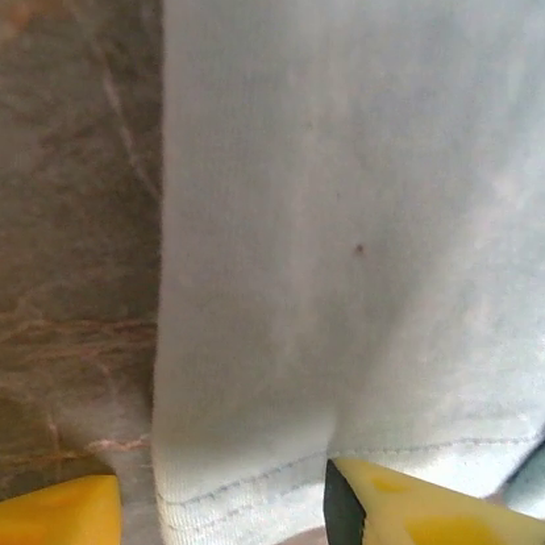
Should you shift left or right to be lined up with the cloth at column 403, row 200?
Right.
